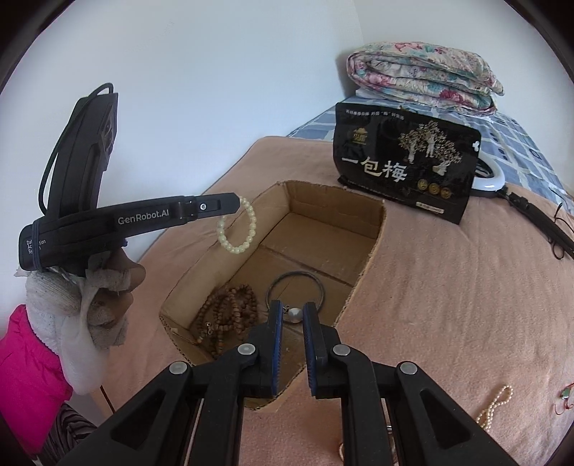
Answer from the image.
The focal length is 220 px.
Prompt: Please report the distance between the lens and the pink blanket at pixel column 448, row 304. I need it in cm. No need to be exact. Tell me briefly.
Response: The pink blanket at pixel column 448, row 304 appears at a camera distance of 20 cm.

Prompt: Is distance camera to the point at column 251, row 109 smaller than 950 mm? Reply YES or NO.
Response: YES

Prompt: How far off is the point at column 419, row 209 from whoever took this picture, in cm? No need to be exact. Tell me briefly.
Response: The point at column 419, row 209 has a depth from the camera of 31 cm.

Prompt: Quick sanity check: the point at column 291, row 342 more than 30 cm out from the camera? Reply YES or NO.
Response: NO

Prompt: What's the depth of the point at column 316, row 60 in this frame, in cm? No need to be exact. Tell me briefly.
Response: The point at column 316, row 60 sits 64 cm from the camera.

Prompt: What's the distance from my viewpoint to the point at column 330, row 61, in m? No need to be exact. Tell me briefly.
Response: The point at column 330, row 61 lies at roughly 0.71 m from the camera.

